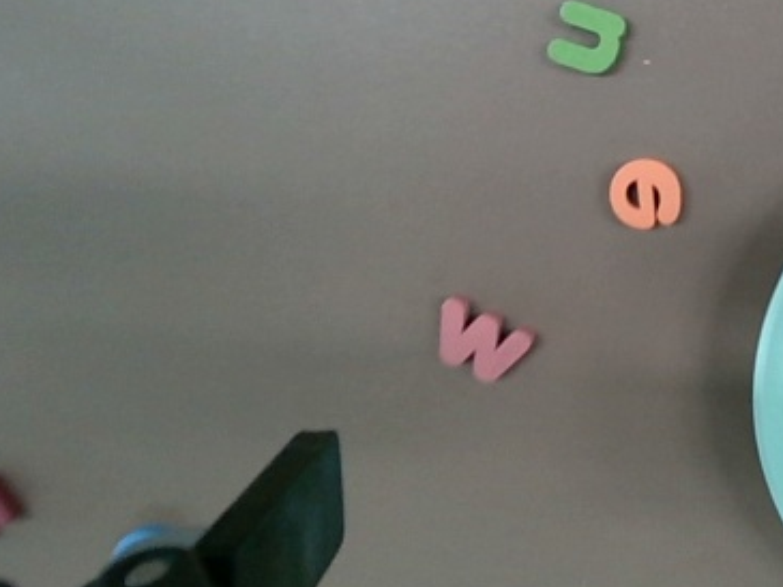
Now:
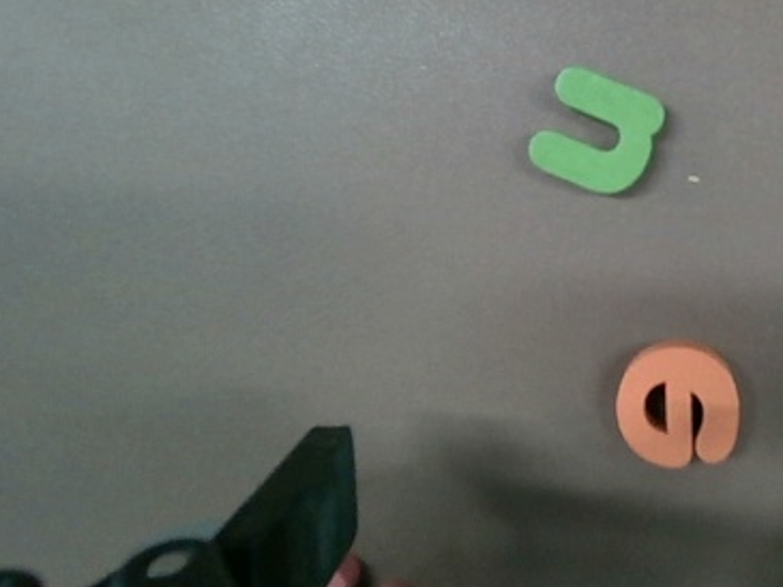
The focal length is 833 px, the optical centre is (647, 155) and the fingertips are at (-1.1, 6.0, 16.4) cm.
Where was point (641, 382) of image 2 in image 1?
[622, 181]
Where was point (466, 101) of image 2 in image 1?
[507, 25]
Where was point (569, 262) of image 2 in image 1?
[576, 116]
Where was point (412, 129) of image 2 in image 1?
[477, 44]
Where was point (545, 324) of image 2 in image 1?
[564, 153]
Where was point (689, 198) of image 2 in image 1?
[644, 73]
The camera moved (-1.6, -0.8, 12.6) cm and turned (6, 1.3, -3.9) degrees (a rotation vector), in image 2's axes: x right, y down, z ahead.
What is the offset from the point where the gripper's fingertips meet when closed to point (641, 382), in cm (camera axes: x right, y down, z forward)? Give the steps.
Same point in image 1: (622, 181)
Lens distortion: small
Corrected for the turn = (622, 181) rotated by (-6, -1.3, 3.9) degrees = (598, 266)
Shift in y = 266 − 382 = -116 px
Pixels from centre = 266 − 155 = 111 px
Depth = (focal length × move down − pixels from centre × move ahead) ÷ shift = (833 × (-0.8) − 111 × 12.6) ÷ (-116) = (-666.4 − 1398.6) ÷ (-116) = -2065 ÷ (-116) = 17.8 cm
Right of the camera = (x − centre x) × depth ÷ focal length = (641 − 647) × 17.8 ÷ 833 = -0.1 cm
Down from the camera = (y − centre y) × depth ÷ focal length = (382 − 155) × 17.8 ÷ 833 = 4.9 cm
Offset = (right, down, depth) − fingertips = (-0.1, 4.9, 17.8) − (-1.1, 6.0, 16.4) = (1.0, -1.1, 1.4) cm
Is that point where the fingertips would close? no
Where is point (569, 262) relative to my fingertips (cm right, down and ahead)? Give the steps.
Same point in image 1: (576, 116)
Lens distortion: small
Corrected for the turn = (576, 116) rotated by (-6, -1.3, 3.9) degrees = (557, 198)
Shift in y = 198 − 262 = -64 px
Pixels from centre = 198 − 155 = 43 px
Depth = (focal length × move down − pixels from centre × move ahead) ÷ shift = (833 × (-0.8) − 43 × 12.6) ÷ (-64) = (-666.4 − 541.8) ÷ (-64) = -1208.2 ÷ (-64) = 18.9 cm
Right of the camera = (x − centre x) × depth ÷ focal length = (569 − 647) × 18.9 ÷ 833 = -1.8 cm
Down from the camera = (y − centre y) × depth ÷ focal length = (262 − 155) × 18.9 ÷ 833 = 2.4 cm
Offset = (right, down, depth) − fingertips = (-1.8, 2.4, 18.9) − (-1.1, 6.0, 16.4) = (-0.7, -3.6, 2.5) cm
Is that point where the fingertips would close? no
